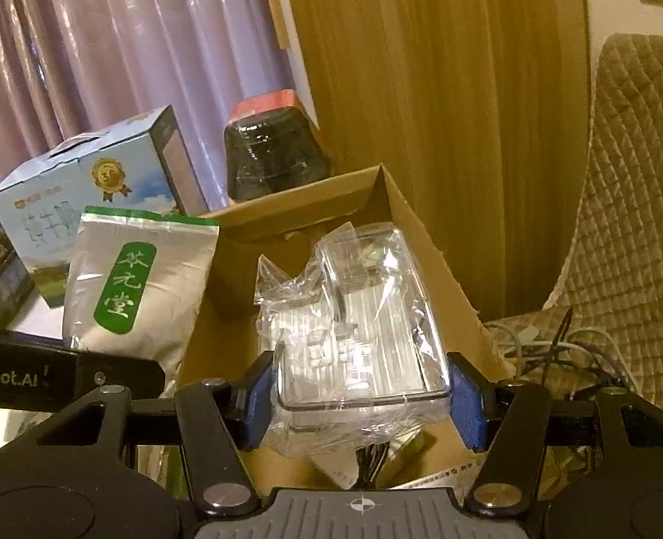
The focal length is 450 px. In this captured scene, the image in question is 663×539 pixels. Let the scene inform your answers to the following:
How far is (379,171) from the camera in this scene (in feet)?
1.387

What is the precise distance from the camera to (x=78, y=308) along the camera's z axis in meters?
0.197

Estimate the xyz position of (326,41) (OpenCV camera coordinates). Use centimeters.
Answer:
(-1.1, -33.6, 62.5)

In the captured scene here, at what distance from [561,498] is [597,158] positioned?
755 millimetres

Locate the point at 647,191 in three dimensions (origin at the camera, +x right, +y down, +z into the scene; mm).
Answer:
(460, -111, 552)

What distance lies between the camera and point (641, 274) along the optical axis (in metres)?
0.598

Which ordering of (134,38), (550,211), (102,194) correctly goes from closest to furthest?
(102,194)
(550,211)
(134,38)

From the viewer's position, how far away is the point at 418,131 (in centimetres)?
72.2

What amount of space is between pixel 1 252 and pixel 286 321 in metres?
0.681

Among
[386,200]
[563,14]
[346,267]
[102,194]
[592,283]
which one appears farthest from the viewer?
[592,283]

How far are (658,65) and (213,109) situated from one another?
51.31 inches

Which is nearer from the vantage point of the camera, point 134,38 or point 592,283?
point 592,283

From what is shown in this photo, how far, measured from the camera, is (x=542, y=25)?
0.640 metres

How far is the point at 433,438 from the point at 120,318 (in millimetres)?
241

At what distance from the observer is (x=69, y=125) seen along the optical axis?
1.331m

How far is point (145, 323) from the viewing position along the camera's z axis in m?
0.205

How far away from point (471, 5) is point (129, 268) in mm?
655

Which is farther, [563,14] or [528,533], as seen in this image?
[563,14]

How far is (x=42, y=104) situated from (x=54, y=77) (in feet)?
0.331

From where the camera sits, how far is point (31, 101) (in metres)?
1.278

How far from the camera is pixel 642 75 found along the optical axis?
500mm

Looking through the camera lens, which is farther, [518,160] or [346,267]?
[518,160]

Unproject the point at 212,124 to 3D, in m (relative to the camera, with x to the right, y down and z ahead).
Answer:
(-0.404, -0.480, 1.456)
